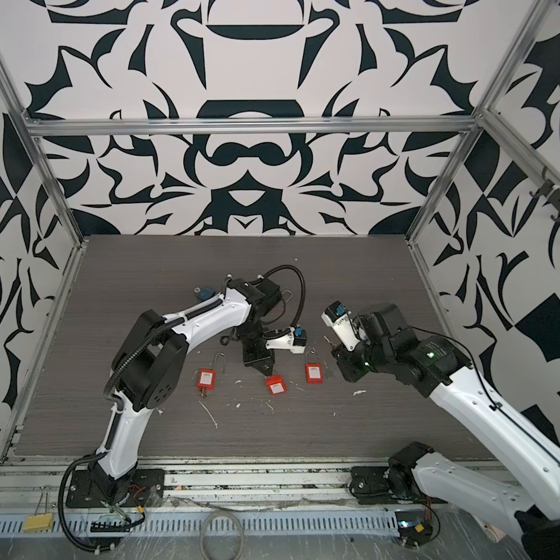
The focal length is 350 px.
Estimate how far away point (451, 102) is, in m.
0.936
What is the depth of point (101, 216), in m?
1.234
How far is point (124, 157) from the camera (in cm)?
105.3
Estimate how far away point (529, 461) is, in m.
0.424
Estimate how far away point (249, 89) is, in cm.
91.0
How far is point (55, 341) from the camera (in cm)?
98.9
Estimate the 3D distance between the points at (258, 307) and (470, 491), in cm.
44.1
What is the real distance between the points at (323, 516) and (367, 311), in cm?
45.3
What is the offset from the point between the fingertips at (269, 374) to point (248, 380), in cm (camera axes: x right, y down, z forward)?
-4.7, 3.3, 5.7
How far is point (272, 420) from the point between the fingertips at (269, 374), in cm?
11.1
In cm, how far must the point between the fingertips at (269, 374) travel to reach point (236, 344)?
13.3
